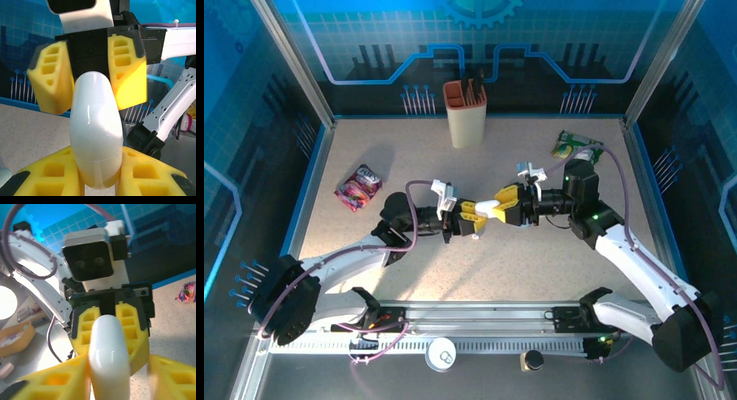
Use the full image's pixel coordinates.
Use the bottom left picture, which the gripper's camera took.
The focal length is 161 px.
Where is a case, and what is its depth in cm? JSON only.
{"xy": [108, 351], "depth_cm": 8.1}
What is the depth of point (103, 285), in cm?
18.6
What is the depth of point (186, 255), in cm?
72.4
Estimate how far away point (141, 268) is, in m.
0.75
